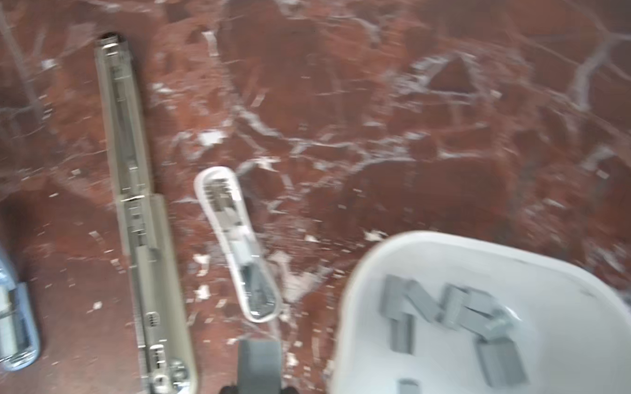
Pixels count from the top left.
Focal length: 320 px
Pick the farther one: the spot at pixel (529, 254) or the staple strip near (258, 372). spot at pixel (529, 254)
How far off is the spot at pixel (586, 344) from whoever took this picture, in centimeters? 22.0
Give me the range from the camera to the spot at pixel (175, 322). Answer in centimeters. 21.2
how much deeper in the frame is the spot at pixel (626, 144) than the spot at pixel (143, 81)
Answer in centimeters. 5.1
How much distance separates the camera from the spot at pixel (298, 168), in centimeters? 27.3
Looking at this photo, what's the depth of the spot at pixel (134, 266), in centimeters? 20.3
